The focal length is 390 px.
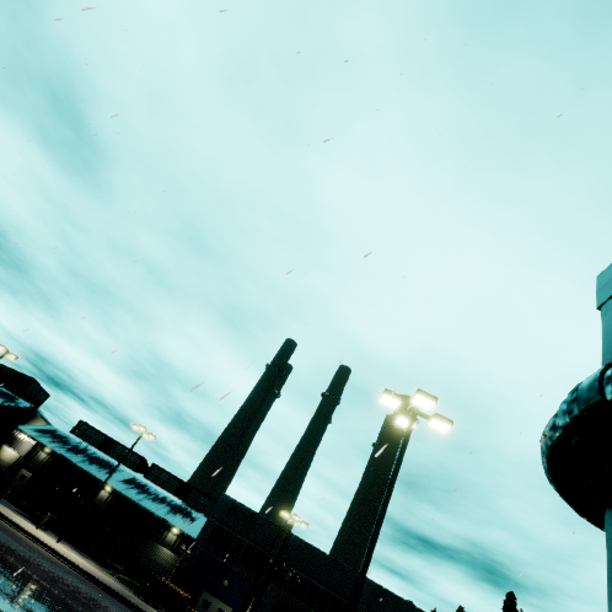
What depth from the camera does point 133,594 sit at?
96.0 ft

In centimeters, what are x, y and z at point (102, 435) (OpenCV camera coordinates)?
(-2717, 1729, 5290)

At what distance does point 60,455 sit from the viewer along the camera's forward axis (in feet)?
139

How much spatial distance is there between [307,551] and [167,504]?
16.6 metres

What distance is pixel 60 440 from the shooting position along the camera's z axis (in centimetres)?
4651

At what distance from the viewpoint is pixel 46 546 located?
86.3ft

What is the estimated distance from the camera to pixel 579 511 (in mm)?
6148

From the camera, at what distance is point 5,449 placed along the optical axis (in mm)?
44558

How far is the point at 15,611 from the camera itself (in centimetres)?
1174

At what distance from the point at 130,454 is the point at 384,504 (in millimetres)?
49699

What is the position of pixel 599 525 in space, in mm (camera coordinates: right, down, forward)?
(4545, 3399, 6139)

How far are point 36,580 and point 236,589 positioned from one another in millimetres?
24556

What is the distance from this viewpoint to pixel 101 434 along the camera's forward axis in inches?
2085

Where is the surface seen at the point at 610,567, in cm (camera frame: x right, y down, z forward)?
(385, 330, 502)

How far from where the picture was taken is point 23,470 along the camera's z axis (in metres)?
46.7
